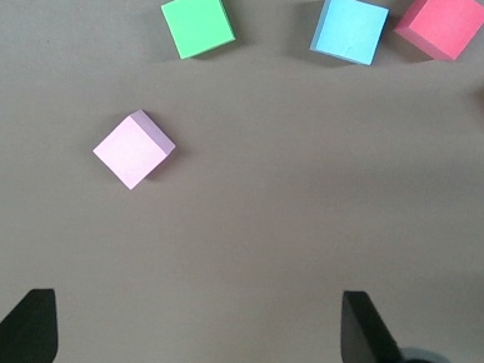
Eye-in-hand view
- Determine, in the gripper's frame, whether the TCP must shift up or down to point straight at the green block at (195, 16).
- up
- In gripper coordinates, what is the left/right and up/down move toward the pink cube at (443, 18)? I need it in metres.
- right by 0.231 metres, up by 0.154 metres
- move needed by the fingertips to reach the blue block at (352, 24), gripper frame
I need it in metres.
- right by 0.138 metres, up by 0.148 metres, forward by 0.356 metres
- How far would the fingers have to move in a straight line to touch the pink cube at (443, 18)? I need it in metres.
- roughly 0.447 metres
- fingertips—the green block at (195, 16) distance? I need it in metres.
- roughly 0.395 metres
